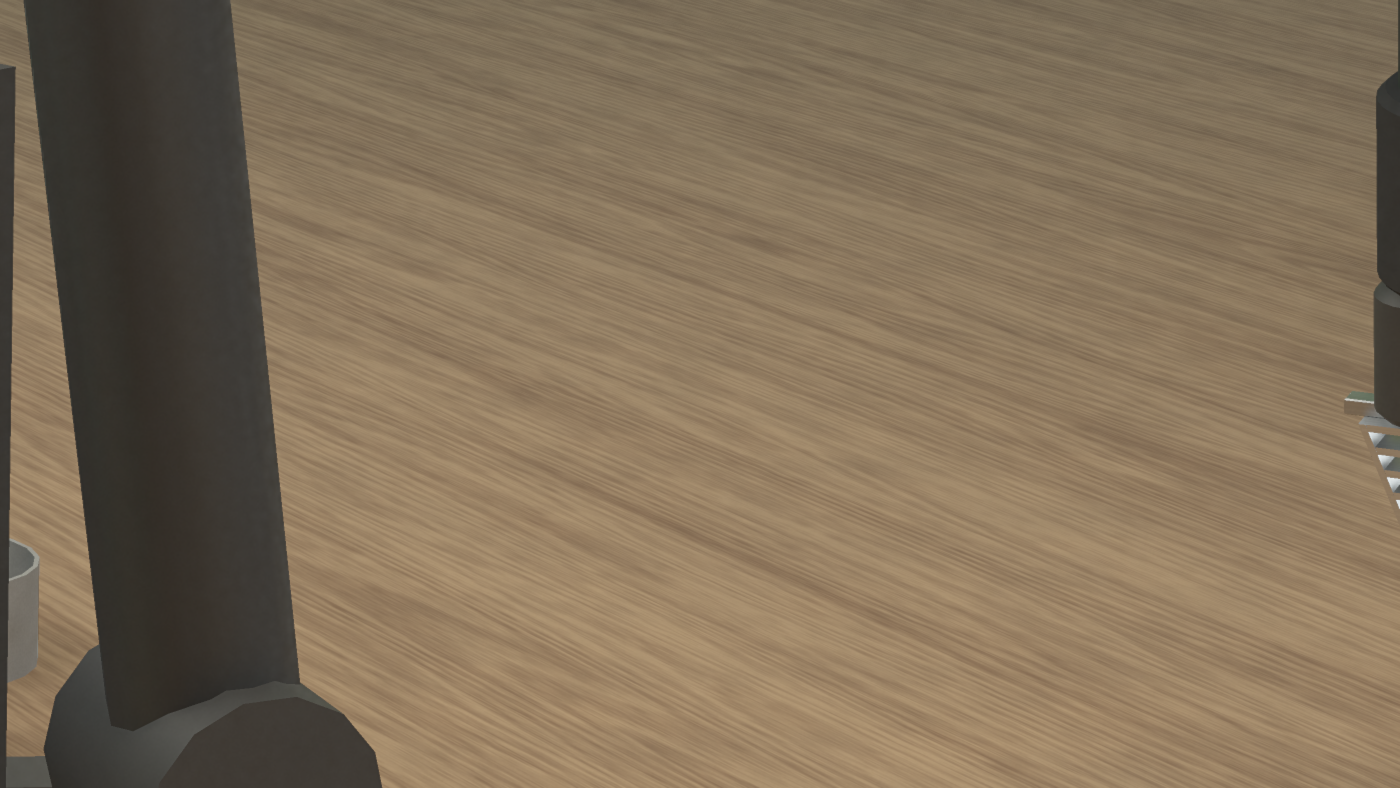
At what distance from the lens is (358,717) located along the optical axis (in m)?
1.755

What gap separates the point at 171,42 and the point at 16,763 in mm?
519

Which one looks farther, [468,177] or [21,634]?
[468,177]

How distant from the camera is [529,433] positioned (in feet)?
7.194

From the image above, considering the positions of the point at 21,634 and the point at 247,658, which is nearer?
the point at 247,658

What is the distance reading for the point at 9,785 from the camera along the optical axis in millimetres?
1609

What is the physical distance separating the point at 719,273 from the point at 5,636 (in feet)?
3.643

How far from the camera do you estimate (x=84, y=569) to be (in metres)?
1.929

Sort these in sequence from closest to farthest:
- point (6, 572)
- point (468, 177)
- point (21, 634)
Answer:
point (6, 572), point (21, 634), point (468, 177)

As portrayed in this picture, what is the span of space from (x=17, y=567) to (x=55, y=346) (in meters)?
0.510

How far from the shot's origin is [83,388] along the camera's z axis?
1.224m

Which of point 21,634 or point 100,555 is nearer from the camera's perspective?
point 100,555

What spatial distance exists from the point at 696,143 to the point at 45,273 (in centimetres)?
60.7

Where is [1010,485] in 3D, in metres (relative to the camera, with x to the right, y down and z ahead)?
(0.155, 0.046, 2.147)

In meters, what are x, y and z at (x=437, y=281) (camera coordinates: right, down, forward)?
(-0.153, -0.065, 2.506)

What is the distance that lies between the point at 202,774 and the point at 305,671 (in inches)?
22.66

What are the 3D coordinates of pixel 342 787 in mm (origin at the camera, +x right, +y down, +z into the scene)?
(-104, 115, 1257)

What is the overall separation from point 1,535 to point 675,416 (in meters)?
0.792

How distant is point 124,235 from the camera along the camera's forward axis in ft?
3.933

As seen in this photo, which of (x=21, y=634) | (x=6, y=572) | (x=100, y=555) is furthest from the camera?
(x=21, y=634)

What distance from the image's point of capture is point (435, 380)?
7.499 ft

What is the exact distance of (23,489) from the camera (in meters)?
2.047

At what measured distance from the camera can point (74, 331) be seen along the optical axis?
1219 millimetres
